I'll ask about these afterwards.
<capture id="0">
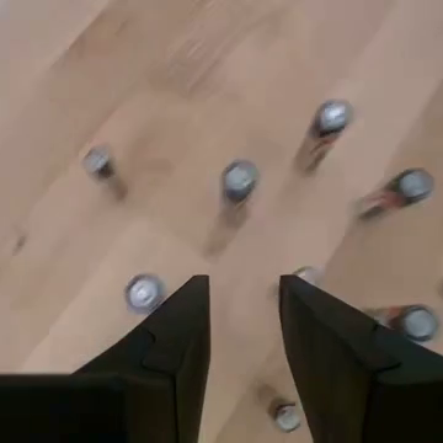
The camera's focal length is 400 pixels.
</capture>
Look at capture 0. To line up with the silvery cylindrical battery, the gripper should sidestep right.
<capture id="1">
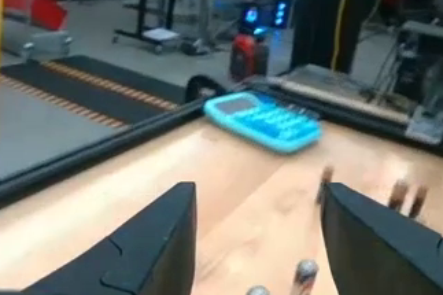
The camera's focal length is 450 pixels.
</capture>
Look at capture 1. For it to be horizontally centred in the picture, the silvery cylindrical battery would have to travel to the left.
